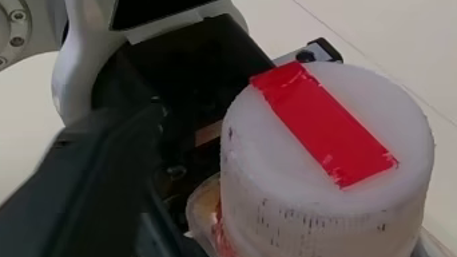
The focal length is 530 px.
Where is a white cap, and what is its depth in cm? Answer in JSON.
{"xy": [325, 240], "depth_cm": 9.5}
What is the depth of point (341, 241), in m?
0.10
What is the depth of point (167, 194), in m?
0.14
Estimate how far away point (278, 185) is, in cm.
9.6
